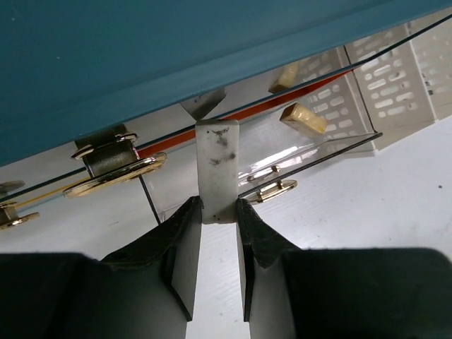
To remove the part of the drawer at pixel column 311, row 152 from the shot by discarding one half, right or left, which half goes?
[A] right
[B] left
=> [A] right
Which half of the frame is the better place to drop a tool that must not touch the part of the drawer at pixel column 311, row 152, left or right?
[A] left
[B] right
=> [A] left
